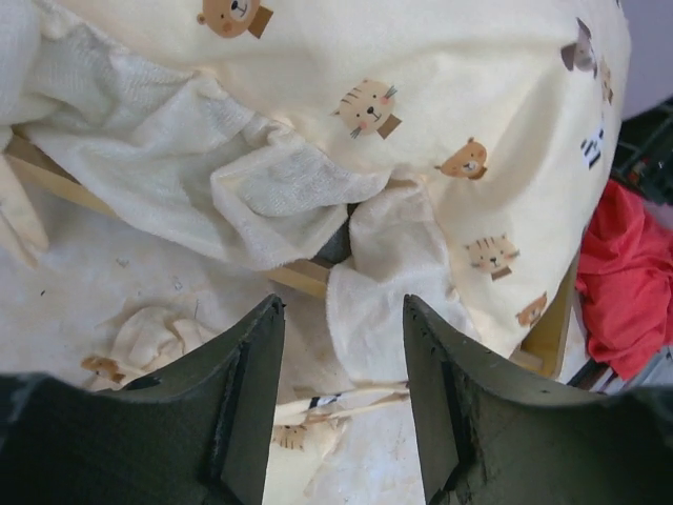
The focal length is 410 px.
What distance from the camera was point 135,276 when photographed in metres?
0.280

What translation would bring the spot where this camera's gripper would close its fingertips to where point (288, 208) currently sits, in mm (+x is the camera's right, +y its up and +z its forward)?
(-30, 43, 72)

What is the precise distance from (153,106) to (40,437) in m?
0.182

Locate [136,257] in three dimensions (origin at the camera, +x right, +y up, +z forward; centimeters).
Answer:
(-14.2, -0.3, 28.2)

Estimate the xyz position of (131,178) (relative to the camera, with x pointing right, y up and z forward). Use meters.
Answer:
(-0.103, 0.037, 0.200)

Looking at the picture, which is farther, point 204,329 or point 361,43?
point 204,329

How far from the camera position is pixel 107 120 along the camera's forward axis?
0.626ft

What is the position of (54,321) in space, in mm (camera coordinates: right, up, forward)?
(-180, -43, 254)

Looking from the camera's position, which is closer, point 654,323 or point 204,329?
point 204,329

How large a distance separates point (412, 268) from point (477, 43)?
122mm

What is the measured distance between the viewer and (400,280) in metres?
0.245

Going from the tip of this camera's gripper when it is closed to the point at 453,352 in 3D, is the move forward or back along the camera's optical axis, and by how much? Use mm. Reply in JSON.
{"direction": "back", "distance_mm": 56}

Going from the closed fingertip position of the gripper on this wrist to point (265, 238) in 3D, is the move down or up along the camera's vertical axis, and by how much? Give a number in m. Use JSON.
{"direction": "up", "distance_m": 0.027}

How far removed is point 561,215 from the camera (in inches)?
9.81

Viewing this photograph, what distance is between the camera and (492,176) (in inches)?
9.18

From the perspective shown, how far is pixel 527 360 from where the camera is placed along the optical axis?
0.346 m

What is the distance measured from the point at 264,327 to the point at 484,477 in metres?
0.068

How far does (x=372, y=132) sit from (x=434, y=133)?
3.2cm

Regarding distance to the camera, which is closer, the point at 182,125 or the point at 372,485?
the point at 182,125

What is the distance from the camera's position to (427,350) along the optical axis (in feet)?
0.345

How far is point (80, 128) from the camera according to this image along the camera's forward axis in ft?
0.635

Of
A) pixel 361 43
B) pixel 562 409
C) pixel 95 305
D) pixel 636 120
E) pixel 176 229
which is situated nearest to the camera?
pixel 562 409

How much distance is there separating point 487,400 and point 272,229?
0.172m

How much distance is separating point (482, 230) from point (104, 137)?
0.206m

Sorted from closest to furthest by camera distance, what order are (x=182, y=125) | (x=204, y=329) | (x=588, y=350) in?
1. (x=182, y=125)
2. (x=204, y=329)
3. (x=588, y=350)

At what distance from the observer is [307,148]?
201 mm

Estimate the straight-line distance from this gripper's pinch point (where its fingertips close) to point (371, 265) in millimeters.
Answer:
104
